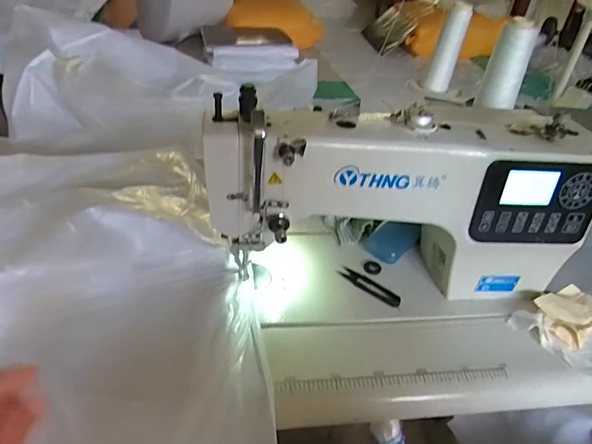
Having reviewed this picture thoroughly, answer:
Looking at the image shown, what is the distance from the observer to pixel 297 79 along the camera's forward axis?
7.313 ft

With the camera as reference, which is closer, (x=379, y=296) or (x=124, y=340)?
(x=124, y=340)

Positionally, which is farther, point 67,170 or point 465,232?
point 67,170

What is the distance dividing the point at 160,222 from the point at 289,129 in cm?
24.7

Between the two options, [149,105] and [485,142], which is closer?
[485,142]

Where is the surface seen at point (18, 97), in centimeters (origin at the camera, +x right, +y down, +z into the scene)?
(-87.5, -39.0, 147.0)

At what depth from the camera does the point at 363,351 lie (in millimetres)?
559

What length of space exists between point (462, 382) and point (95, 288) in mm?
450

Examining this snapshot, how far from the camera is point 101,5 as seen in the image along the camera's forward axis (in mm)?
2536

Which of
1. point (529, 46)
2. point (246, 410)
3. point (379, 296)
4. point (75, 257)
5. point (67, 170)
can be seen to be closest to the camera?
point (246, 410)

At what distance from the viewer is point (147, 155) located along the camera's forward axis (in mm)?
834

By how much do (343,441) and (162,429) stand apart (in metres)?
0.73

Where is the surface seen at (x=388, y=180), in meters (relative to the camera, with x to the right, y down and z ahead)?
(0.102, -0.045, 0.494)

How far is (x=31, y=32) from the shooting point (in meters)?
1.83

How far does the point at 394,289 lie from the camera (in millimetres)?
613

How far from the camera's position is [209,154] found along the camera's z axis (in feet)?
1.52

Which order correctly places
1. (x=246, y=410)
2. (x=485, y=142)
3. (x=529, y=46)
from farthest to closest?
(x=529, y=46) → (x=485, y=142) → (x=246, y=410)

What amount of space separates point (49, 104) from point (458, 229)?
4.717 ft

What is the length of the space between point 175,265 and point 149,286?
0.145ft

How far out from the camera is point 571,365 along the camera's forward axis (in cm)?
54.5

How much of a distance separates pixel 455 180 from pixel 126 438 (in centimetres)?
43.0

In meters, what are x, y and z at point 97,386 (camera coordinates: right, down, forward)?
(-0.210, 0.174, 0.477)

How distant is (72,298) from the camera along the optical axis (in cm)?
53.2
